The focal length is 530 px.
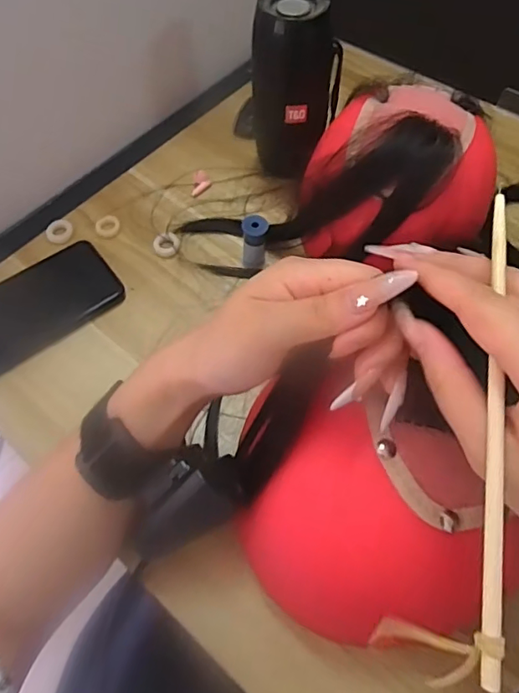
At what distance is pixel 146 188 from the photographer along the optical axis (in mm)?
509

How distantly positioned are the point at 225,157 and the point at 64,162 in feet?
0.541

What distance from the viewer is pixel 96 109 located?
479mm

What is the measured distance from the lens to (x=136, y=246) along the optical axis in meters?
0.474

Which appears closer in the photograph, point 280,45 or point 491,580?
point 491,580

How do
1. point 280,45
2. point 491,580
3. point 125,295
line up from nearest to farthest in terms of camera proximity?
1. point 491,580
2. point 280,45
3. point 125,295

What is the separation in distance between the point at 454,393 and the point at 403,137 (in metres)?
0.235

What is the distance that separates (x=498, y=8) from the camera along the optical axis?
52.4 centimetres

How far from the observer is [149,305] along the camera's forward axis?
45.1 centimetres

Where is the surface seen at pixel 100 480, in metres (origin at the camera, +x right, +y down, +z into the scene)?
(-0.087, 0.067, 0.311)

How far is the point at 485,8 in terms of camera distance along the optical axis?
1.733 feet

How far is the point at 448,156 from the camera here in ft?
1.254

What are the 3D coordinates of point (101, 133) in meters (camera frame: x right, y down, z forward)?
(-0.163, -0.220, 0.503)

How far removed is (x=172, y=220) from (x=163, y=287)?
0.238ft

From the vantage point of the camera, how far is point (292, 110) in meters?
0.434

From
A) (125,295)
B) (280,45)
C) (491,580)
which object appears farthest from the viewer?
(125,295)

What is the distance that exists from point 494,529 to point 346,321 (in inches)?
3.56

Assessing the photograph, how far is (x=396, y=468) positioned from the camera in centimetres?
27.9

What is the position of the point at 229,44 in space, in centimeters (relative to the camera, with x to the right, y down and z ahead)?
(-3.5, -35.0, 54.6)

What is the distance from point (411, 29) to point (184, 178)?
1.096ft

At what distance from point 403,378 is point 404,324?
3.3cm

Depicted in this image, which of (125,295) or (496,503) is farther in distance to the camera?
(125,295)
